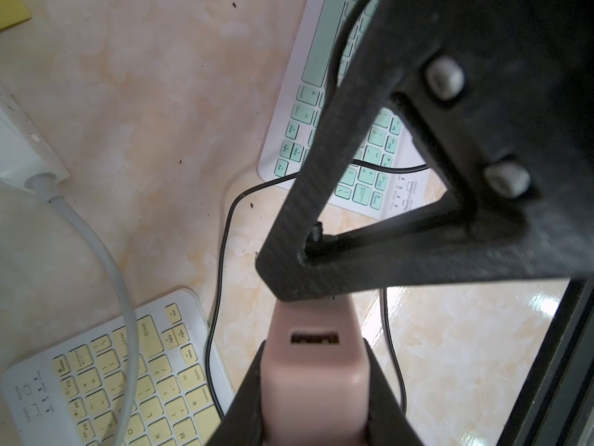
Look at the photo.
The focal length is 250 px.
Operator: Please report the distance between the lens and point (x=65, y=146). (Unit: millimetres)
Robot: 212 mm.
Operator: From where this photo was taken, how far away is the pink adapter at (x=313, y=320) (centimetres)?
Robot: 7.0 cm or so.
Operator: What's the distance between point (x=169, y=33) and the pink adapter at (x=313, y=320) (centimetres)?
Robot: I get 26.0 cm.
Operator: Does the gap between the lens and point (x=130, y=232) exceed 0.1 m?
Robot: yes
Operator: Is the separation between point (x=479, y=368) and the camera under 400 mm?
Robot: yes
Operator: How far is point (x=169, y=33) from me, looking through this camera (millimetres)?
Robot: I'd estimate 218 mm.
